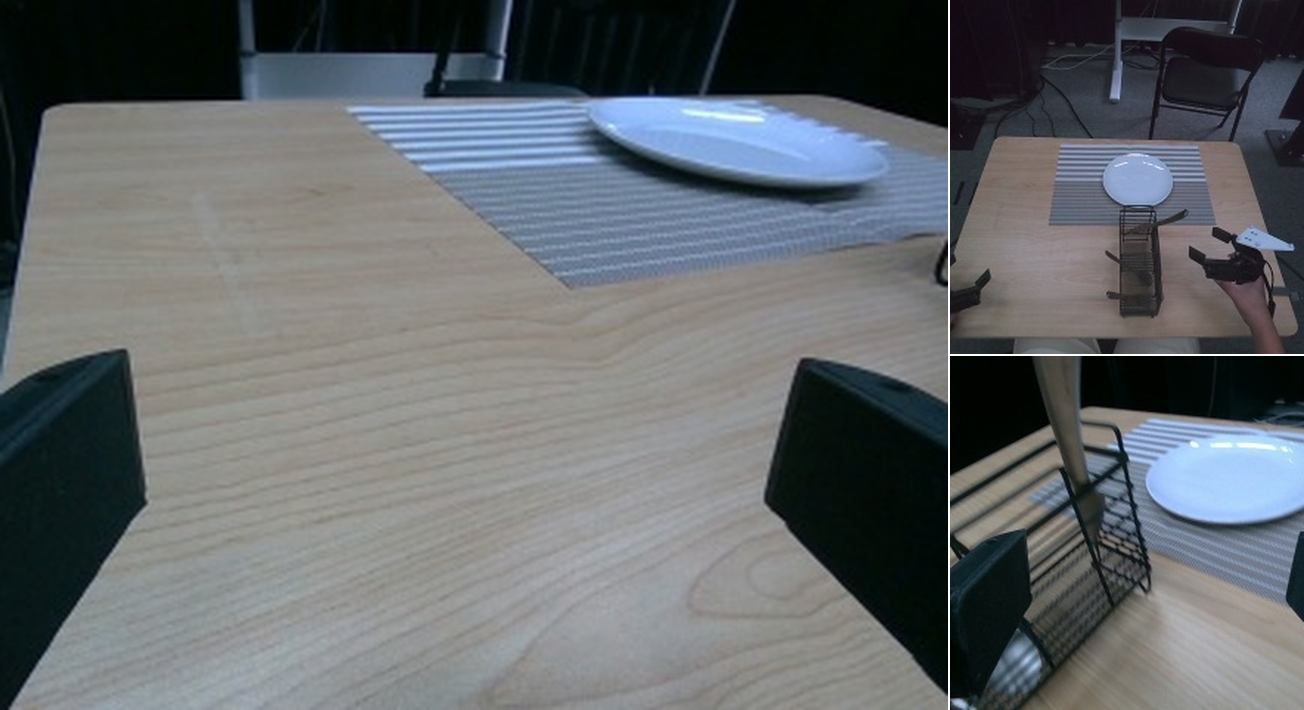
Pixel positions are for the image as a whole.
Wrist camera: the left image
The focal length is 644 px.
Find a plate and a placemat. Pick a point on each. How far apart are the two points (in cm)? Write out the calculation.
Plate: pixel (739, 140), depth: about 49.6 cm
Placemat: pixel (656, 223), depth: about 35.2 cm
Gap in the image plane: about 15.7 cm
Depth gap = 49.6 - 35.2 = 14.4 cm
Straight-line distance = sqrt(gap in the image plane^2 + depth gap^2) = sqrt(15.7^2 + 14.4^2) = 21.3 cm
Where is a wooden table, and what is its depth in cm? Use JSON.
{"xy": [330, 368], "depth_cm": 21.9}
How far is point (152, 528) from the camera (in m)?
0.159
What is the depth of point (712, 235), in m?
0.342
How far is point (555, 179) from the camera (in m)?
0.399
